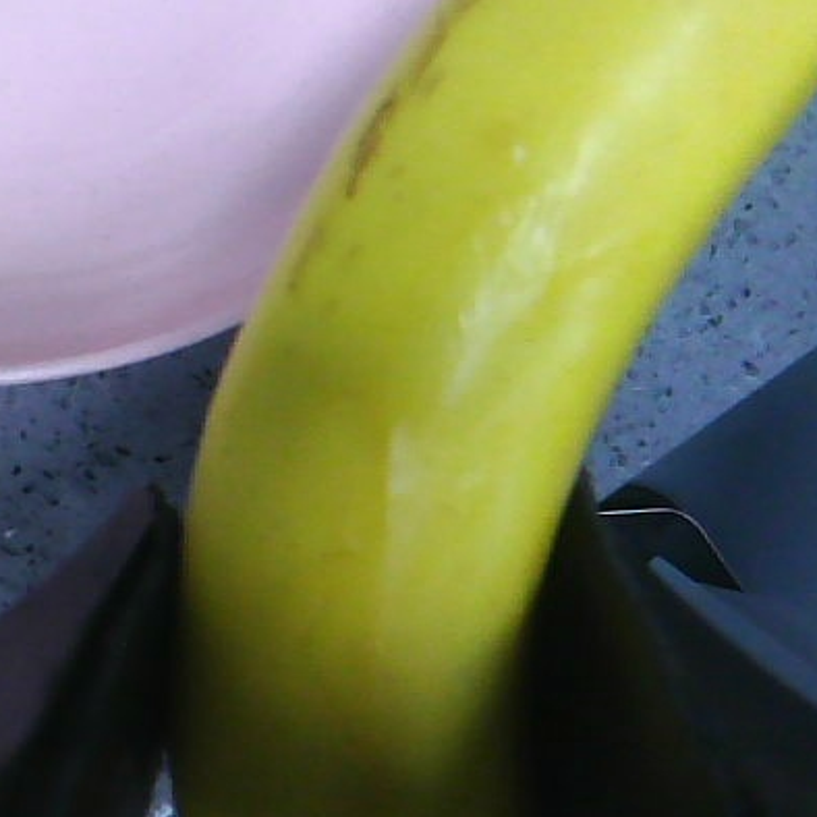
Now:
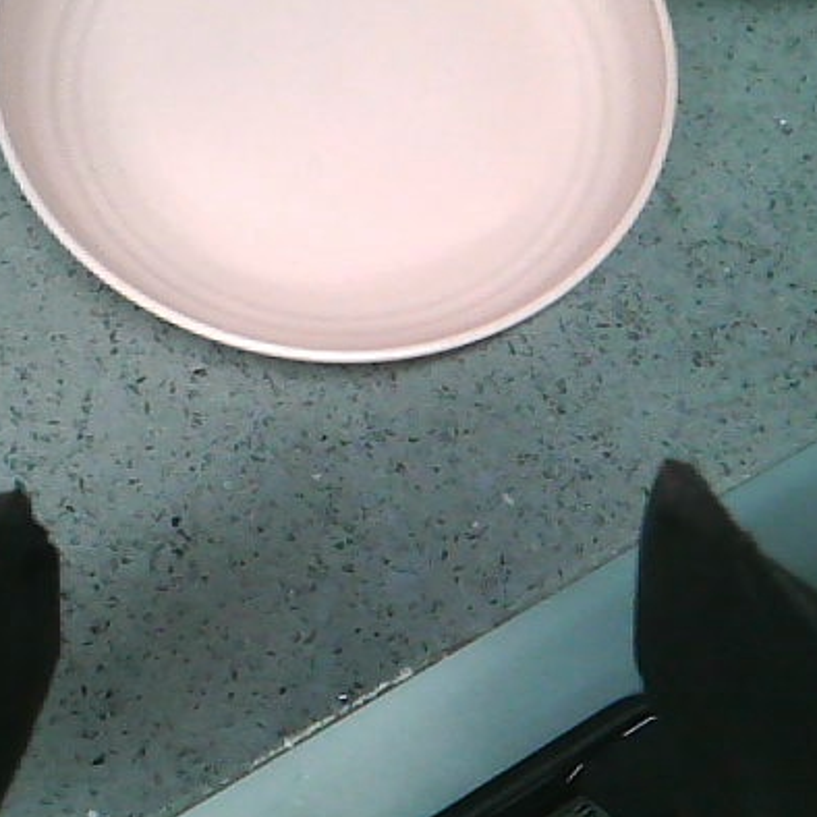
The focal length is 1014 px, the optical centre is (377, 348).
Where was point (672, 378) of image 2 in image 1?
hidden
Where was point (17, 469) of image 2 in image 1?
out of view
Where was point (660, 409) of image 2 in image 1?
hidden
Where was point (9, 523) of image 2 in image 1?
on the gripper
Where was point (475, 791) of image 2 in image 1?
out of view
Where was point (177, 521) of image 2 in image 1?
out of view
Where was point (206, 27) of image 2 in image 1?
out of view
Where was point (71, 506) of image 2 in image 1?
out of view
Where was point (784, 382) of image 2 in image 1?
[701, 320]
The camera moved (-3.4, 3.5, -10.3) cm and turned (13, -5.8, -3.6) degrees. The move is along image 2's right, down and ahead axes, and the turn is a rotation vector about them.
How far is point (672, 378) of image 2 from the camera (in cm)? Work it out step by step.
In image 1: hidden, so can't triangulate
Estimated depth ≈ 29.5 cm
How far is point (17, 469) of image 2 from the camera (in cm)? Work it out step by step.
In image 1: out of view, so can't triangulate
Estimated depth ≈ 27.1 cm
